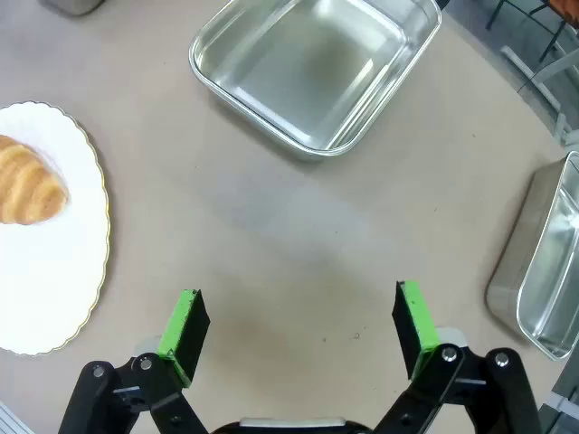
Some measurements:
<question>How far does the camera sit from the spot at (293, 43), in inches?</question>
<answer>9.8</answer>
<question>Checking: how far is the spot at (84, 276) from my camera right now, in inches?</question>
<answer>8.4</answer>
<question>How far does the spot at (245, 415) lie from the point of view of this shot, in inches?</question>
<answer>9.2</answer>
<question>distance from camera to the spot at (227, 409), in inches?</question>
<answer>9.2</answer>
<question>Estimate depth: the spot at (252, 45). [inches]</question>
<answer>9.5</answer>
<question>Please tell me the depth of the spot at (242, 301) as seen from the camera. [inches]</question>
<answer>9.4</answer>
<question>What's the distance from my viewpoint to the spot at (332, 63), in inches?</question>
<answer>9.9</answer>
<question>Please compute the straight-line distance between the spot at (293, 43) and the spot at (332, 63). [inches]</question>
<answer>1.5</answer>
